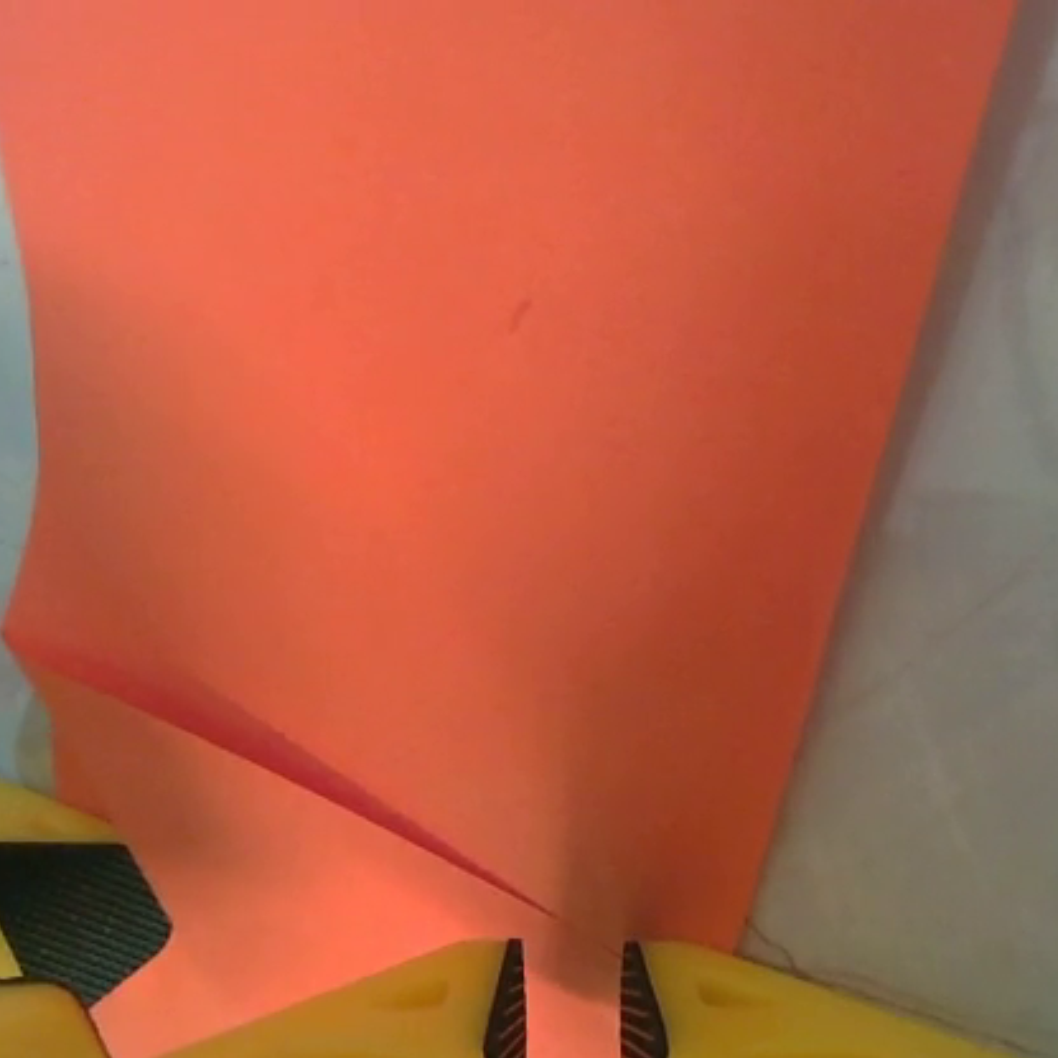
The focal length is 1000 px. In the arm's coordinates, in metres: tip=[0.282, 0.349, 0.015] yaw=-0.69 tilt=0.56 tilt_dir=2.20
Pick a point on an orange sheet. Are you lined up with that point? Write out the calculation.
Orange sheet: pixel (476, 329)
Where the gripper would land: (596, 965)
Error right in the image: about -0.009 m
Error up in the image: about 0.058 m
Image right, in the arm's axes = (cos(yaw), sin(yaw)) = (cos(-0.69), sin(-0.69)) = (0.771, -0.637)
Image up, in the arm's axes = (-sin(yaw), cos(yaw)) = (0.637, 0.771)
Move = error right * image right + error up * image up = -0.009 * (0.771, -0.637) + 0.058 * (0.637, 0.771) = (0.030, 0.050) m
New position = tip + move = (0.282, 0.349) + (0.030, 0.050) = (0.312, 0.399) m
Length of the move = sqrt(0.030^2 + 0.050^2) = 0.058 m
Lined up (within 0.02 m)? 0.058 >= 0.02, so no
